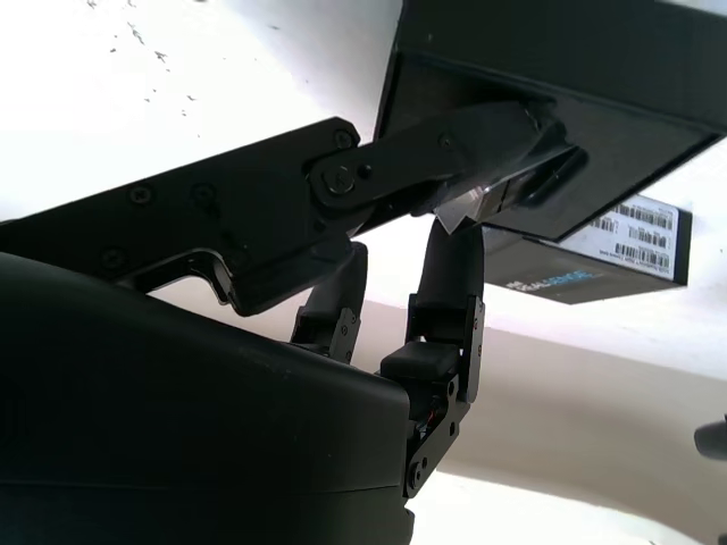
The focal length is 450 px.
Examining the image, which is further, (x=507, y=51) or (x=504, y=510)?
(x=504, y=510)

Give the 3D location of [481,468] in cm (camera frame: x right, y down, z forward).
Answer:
(16.7, 30.4, 69.2)

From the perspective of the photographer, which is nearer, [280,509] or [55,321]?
[55,321]

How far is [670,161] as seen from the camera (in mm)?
127

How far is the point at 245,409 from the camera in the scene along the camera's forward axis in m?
0.06

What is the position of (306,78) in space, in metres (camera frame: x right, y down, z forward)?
(-0.026, -0.076, 0.173)

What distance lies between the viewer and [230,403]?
62 mm

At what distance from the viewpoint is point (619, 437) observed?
68.4 centimetres

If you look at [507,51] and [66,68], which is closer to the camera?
[507,51]

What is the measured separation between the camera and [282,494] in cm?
6.8

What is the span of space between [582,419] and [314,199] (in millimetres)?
732

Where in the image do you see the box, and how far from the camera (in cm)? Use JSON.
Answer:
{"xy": [568, 68], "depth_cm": 11.1}

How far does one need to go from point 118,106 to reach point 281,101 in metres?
0.10

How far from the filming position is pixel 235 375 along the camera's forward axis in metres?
0.06

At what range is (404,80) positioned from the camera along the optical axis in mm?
115

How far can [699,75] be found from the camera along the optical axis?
0.11m

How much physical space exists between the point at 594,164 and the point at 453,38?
0.196 ft
